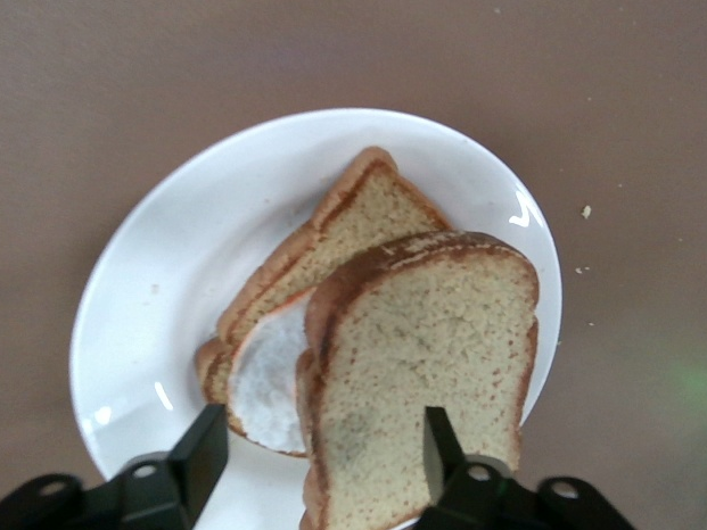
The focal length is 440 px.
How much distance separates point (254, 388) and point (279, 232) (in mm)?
68

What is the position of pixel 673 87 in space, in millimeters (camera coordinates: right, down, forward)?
(180, -100, 243)

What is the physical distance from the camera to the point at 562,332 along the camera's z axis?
0.28m

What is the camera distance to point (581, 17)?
0.21 meters

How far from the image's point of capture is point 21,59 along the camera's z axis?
15.7 centimetres

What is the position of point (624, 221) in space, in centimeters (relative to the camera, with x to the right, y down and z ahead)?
(16.4, -2.7, 26.3)

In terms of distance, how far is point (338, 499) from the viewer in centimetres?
18.0

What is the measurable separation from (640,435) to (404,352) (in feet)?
0.94

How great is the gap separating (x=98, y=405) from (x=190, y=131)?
0.372 feet

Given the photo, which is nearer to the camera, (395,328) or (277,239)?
(395,328)

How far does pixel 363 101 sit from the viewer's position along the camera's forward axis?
0.20 meters

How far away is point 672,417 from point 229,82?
39.6cm

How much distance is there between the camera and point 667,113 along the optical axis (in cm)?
24.8

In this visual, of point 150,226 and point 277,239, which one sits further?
point 277,239

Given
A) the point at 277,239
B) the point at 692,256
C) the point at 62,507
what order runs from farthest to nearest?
the point at 692,256 → the point at 277,239 → the point at 62,507

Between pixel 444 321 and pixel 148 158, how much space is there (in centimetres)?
13.5

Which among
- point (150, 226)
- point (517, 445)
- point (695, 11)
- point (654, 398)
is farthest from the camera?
point (654, 398)

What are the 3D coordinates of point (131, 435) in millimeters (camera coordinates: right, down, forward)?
(-91, 70, 181)

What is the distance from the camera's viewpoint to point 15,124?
0.530ft

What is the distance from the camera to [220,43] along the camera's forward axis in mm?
174

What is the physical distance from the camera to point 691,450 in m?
0.36

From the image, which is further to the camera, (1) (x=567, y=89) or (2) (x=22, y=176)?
(1) (x=567, y=89)

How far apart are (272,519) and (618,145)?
279mm
